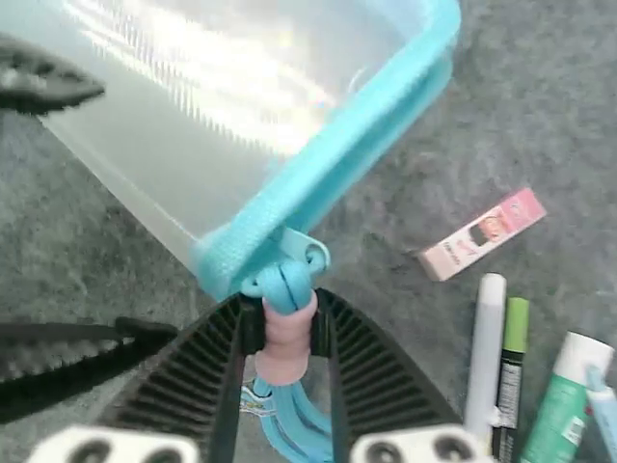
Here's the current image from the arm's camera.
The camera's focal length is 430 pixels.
In this image, the depth of the pink eraser at x=482, y=234 is roughly 0.200 metres.
Point x=549, y=281 is at a depth of 0.218 metres.
The depth of point x=501, y=141 is 0.219 metres.
From the viewpoint of this photo, the green marker at x=511, y=370 is 0.208 metres away.
Comparing the green tube at x=559, y=406 with point x=21, y=106, the object at greater depth is the green tube at x=559, y=406.
The white marker at x=484, y=348 is at a depth of 0.205 metres.
The camera sees point x=333, y=320 at a depth of 0.113 metres.
